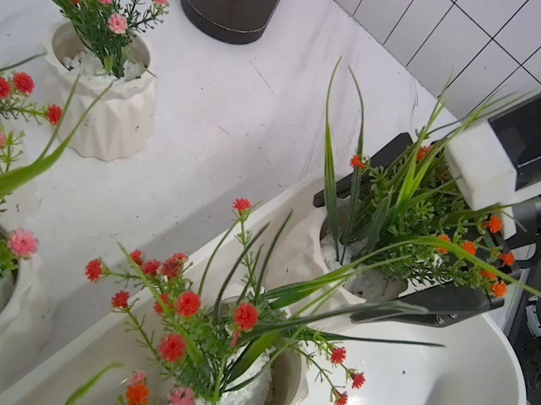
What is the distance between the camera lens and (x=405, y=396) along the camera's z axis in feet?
1.084

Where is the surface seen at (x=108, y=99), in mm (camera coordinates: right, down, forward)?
(-126, -74, 281)

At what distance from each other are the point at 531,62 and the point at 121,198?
618 millimetres

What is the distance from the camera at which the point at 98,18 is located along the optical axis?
0.811ft

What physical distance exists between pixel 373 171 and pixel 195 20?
1.120 ft

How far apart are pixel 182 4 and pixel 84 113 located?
26.2 centimetres

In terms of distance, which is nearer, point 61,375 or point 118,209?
point 61,375

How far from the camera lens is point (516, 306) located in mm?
452

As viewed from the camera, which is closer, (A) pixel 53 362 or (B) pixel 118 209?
(A) pixel 53 362

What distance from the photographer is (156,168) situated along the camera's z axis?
34.8 centimetres

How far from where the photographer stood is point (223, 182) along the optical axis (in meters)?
0.371

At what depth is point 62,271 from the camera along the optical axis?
271mm

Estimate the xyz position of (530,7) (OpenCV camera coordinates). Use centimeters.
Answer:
(37.4, -26.4, 55.2)

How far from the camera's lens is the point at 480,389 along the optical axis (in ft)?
1.030

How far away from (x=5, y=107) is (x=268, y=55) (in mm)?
372

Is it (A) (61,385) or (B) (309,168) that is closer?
(A) (61,385)

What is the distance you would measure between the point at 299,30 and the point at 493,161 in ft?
1.488

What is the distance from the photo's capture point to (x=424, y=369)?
346 mm

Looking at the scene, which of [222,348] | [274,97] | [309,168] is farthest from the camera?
[274,97]

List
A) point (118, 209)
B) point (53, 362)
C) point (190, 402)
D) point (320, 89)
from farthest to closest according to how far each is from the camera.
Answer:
1. point (320, 89)
2. point (118, 209)
3. point (53, 362)
4. point (190, 402)

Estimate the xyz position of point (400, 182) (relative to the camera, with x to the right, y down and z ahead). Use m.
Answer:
(0.079, -0.011, 0.225)

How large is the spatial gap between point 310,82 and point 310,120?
0.227ft

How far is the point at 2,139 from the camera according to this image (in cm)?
15.7
